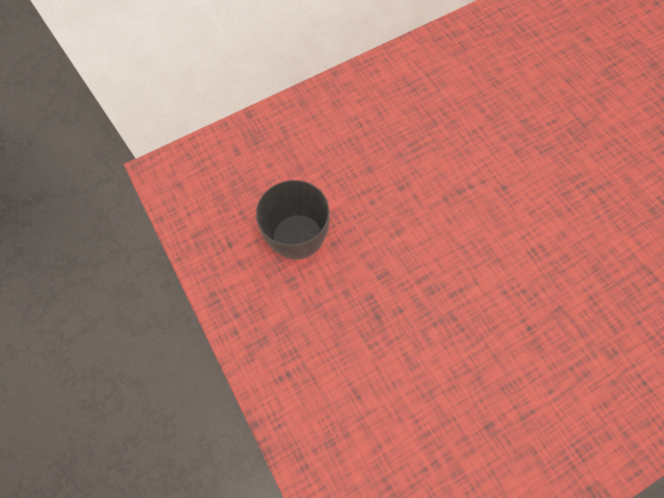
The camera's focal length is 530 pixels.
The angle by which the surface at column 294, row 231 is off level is 0 deg.
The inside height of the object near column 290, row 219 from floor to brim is 2.8 inches.
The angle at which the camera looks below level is 67 deg.
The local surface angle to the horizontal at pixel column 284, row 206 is 77 deg.
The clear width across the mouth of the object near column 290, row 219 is 3.4 inches.
